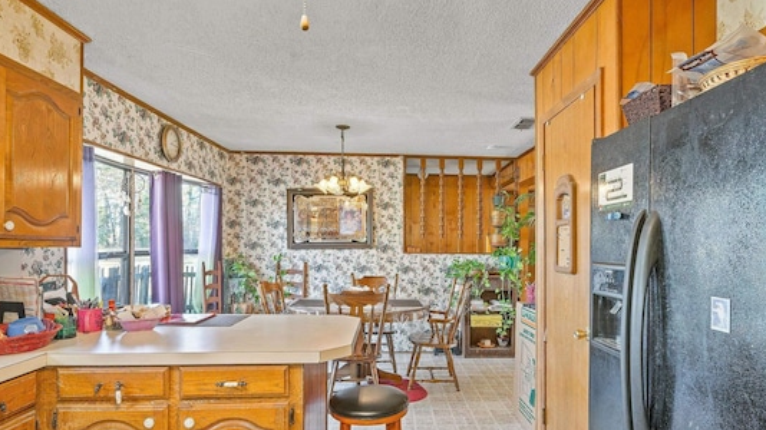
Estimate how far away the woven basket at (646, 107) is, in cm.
143.0
